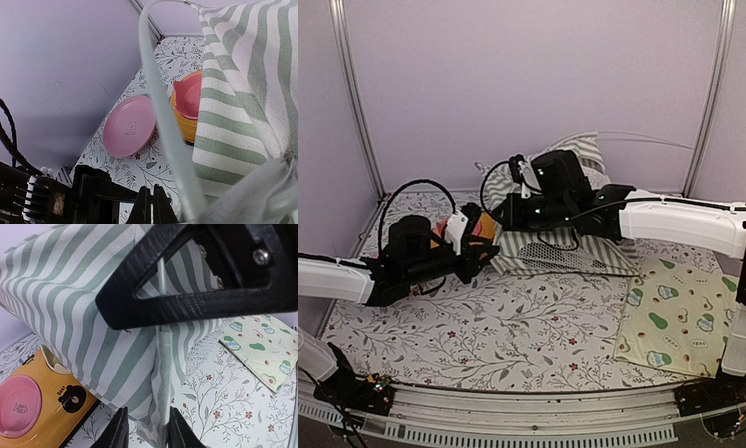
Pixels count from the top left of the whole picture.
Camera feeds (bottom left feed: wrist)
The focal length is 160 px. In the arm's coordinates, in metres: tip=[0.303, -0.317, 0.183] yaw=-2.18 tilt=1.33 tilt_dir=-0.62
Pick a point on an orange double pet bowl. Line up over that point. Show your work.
Orange double pet bowl: pixel (42, 397)
Where the gripper would land: (147, 414)
Gap right in the image ≈ -0.178 m
Gap up in the image ≈ 0.061 m
Image right, in the arm's axes = (cos(yaw), sin(yaw)) = (cos(-2.18), sin(-2.18)) = (-0.572, -0.820)
Image up, in the arm's axes = (-sin(yaw), cos(yaw)) = (0.820, -0.572)
Move = gap right × image right + gap up × image up = -0.178 × (-0.572, -0.820) + 0.061 × (0.820, -0.572) = (0.152, 0.111) m
Goal = tip + move = (0.303, -0.317) + (0.152, 0.111) = (0.455, -0.206) m
Distance to move = √(0.152² + 0.111²) = 0.188 m
Already lined up (within 0.02 m)? 0.188 ≥ 0.02, so no
